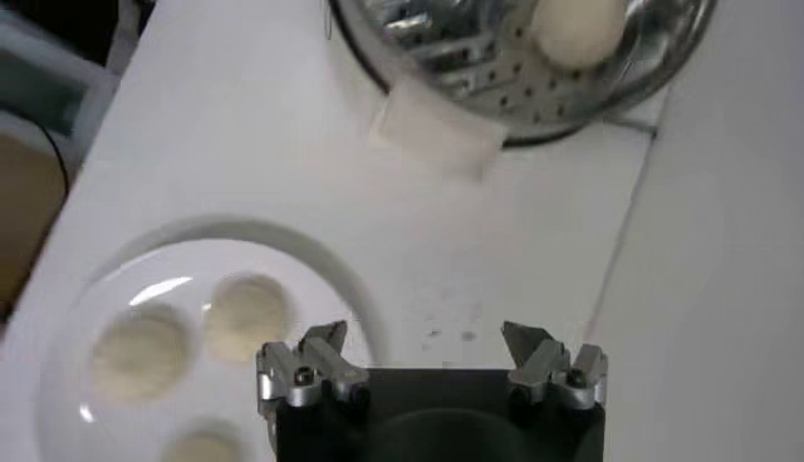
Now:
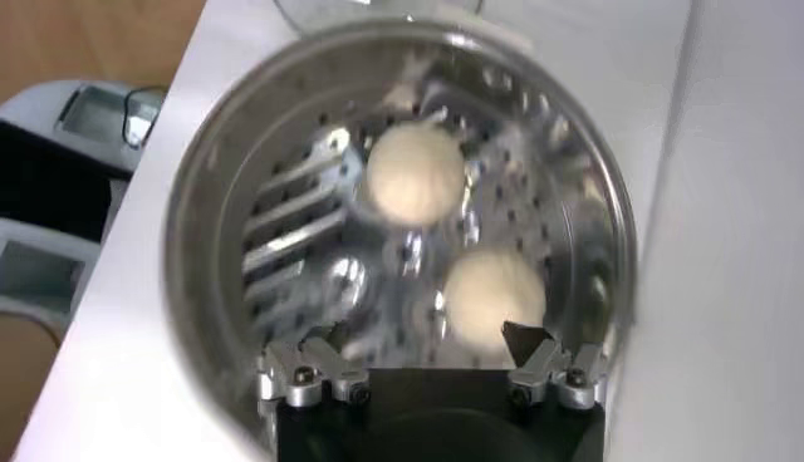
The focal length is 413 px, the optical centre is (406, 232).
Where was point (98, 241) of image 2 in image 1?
[102, 63]
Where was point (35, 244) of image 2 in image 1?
[31, 60]
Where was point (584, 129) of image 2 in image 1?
out of view
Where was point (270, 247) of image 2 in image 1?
out of view
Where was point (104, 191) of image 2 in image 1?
[112, 10]
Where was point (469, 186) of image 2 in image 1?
out of view
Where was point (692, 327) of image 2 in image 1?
[704, 153]
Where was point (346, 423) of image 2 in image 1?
on the gripper
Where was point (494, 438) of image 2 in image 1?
on the gripper
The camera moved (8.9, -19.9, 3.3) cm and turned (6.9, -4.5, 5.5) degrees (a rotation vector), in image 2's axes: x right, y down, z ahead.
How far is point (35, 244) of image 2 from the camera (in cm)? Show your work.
In image 1: (31, 60)
Lens distortion: small
With the camera's turn undone = (31, 60) rotated by (-6.9, 4.5, -5.5) degrees = (87, 156)
Shift in y = 156 - 244 = -88 px
Pixels from centre = 156 - 232 = -76 px
Depth = (focal length · move down - pixels from centre · move ahead) / shift = (413 · (-19.9) - (-76) · 3.3) / (-88) = (-8218.7 - (-250.8)) / (-88) = -7967.9 / (-88) = 90.5 cm
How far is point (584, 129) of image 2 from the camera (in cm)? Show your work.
In image 1: out of view, so can't triangulate
Depth ≈ 28.0 cm
